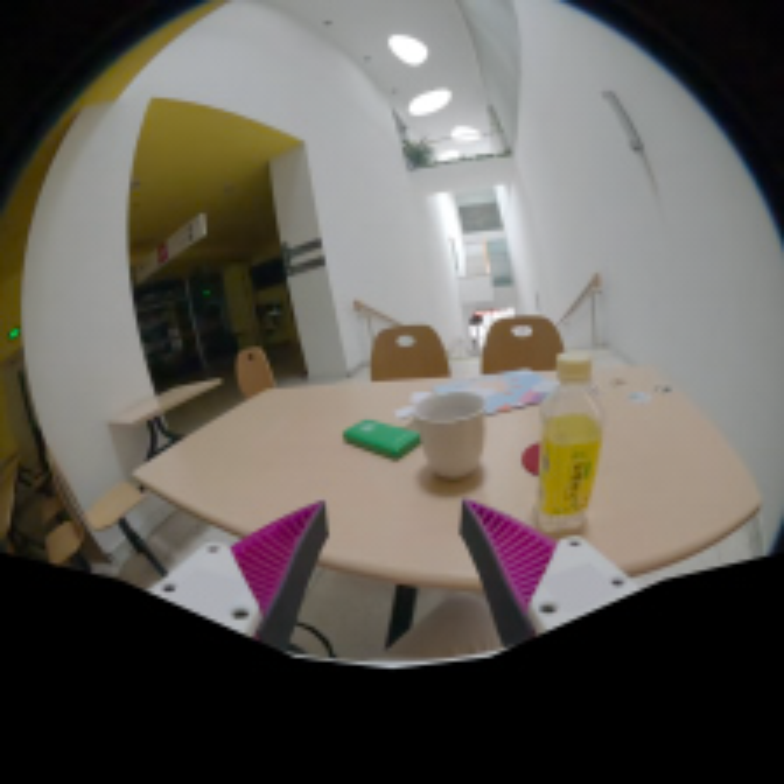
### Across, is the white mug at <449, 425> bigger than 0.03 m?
Yes.

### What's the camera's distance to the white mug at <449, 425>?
Approximately 324 mm.

